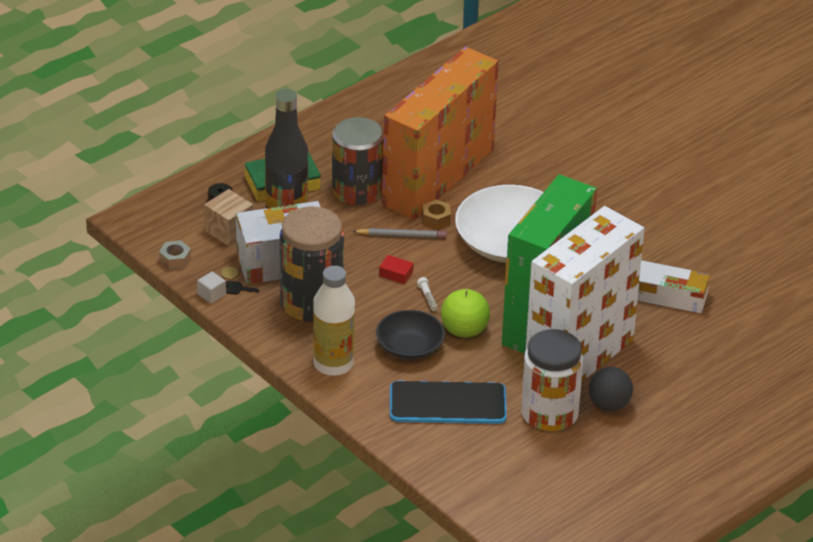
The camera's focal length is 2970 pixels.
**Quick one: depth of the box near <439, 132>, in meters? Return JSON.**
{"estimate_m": 4.20}

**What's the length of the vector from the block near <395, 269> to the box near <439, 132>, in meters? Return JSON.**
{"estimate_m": 0.21}

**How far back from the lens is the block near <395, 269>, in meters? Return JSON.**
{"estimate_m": 4.14}

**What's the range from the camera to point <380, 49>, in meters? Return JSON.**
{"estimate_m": 5.70}

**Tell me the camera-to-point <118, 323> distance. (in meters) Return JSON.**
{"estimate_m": 5.08}

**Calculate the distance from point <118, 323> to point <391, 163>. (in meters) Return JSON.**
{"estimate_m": 1.02}

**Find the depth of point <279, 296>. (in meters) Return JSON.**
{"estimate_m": 4.11}

